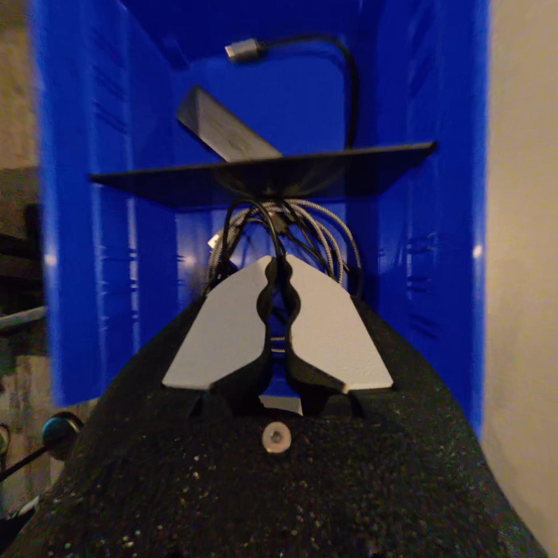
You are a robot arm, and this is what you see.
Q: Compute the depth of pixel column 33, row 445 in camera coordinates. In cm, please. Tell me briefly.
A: Looking through the camera, pixel column 33, row 445 is about 127.0 centimetres away.
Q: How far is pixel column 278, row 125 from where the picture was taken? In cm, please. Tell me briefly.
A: Pixel column 278, row 125 lies at roughly 20.5 centimetres from the camera.
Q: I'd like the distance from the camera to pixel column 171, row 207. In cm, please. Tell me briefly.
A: The depth of pixel column 171, row 207 is 21.3 centimetres.
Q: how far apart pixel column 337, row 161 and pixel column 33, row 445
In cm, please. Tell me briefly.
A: Measured in 3D, the distance from pixel column 337, row 161 to pixel column 33, row 445 is 202.6 centimetres.
